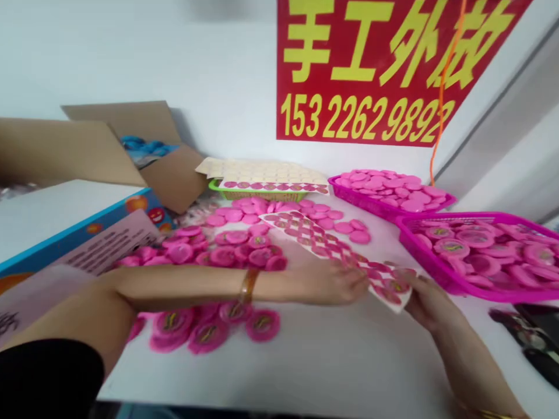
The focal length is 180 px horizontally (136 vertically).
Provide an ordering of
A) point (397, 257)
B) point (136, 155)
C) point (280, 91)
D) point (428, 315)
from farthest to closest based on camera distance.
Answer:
point (280, 91)
point (136, 155)
point (397, 257)
point (428, 315)

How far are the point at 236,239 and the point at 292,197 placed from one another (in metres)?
0.28

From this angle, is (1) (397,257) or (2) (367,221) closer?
(1) (397,257)

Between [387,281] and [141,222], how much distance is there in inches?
20.07

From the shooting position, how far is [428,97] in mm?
547

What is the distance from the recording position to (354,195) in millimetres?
612

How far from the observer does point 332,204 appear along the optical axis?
669mm

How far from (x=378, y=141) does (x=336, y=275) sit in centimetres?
71.0

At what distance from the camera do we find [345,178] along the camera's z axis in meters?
0.64

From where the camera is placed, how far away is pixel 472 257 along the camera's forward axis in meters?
0.35

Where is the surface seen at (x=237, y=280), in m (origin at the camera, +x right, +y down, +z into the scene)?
(-0.055, 0.126, 0.249)

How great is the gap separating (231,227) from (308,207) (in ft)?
0.87

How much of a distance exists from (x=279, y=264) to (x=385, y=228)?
358mm

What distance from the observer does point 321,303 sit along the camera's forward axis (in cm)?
22.9

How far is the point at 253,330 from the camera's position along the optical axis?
0.986 feet

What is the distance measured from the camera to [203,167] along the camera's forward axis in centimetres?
66.1

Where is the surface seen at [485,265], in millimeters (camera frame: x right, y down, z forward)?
(396, 142, 334)

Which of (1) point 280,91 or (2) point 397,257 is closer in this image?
(2) point 397,257

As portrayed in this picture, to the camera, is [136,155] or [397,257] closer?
[397,257]

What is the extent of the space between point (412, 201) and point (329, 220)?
236 millimetres

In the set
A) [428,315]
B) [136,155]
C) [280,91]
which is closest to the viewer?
[428,315]

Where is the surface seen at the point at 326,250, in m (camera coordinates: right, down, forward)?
(0.094, 0.107, 0.362)

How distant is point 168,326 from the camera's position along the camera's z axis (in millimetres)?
284
